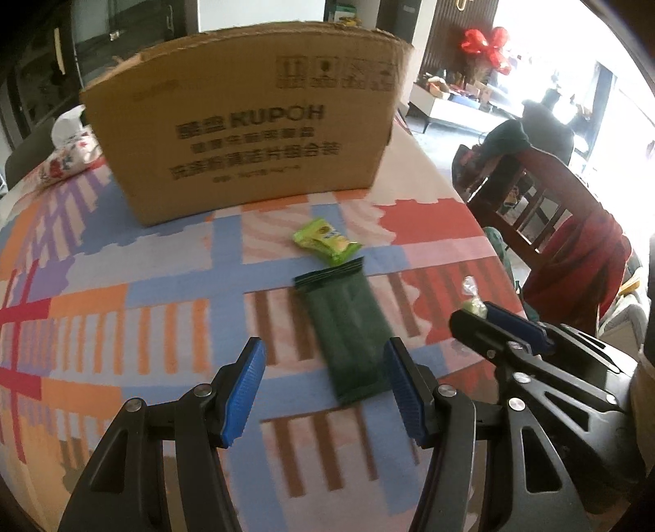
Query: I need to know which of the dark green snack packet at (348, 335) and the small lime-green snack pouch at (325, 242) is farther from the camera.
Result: the small lime-green snack pouch
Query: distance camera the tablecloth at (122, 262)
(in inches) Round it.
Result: roughly 7 in
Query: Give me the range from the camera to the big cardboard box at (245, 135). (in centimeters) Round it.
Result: roughly 15 cm
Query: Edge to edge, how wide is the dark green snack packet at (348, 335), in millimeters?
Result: roughly 45 mm
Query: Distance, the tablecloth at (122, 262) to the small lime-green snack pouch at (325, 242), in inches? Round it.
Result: roughly 7 in
